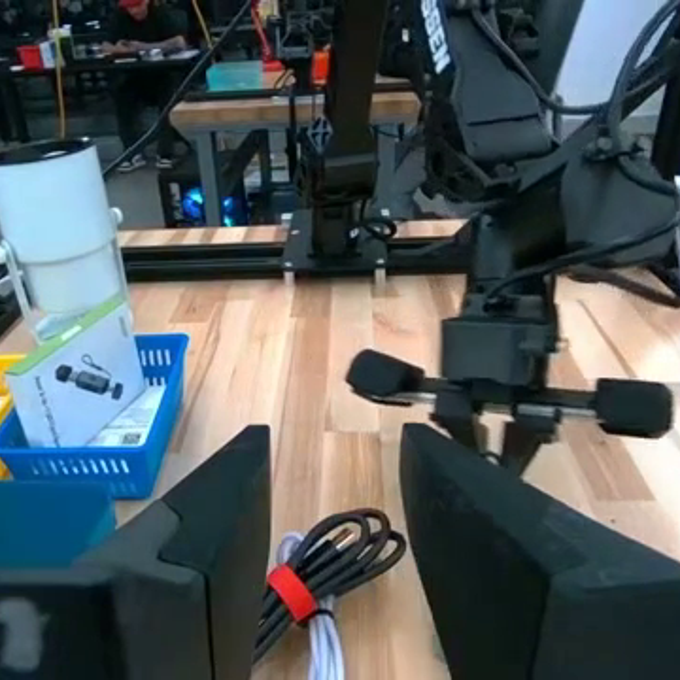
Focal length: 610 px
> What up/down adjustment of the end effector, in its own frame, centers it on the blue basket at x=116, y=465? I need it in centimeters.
Go 16.2 centimeters down.
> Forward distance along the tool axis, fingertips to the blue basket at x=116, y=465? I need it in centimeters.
Approx. 26.4 centimeters.
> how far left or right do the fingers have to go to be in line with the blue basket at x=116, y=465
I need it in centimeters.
For the blue basket at x=116, y=465: 12.6 centimeters left.
